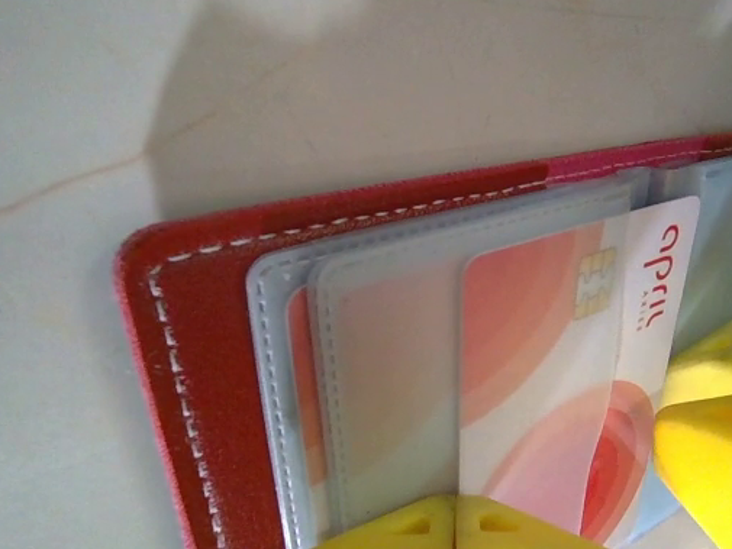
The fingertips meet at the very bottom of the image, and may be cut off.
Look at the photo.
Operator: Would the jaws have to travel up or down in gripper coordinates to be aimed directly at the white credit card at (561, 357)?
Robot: For pointing at the white credit card at (561, 357), the required vertical shift in the gripper frame is up.
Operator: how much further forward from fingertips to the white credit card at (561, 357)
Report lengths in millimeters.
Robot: The approach-axis offset between the TCP and the white credit card at (561, 357) is 13 millimeters.
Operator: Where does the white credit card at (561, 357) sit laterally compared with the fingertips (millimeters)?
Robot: The side-to-side move that centers the gripper on the white credit card at (561, 357) is 18 millimeters to the right.
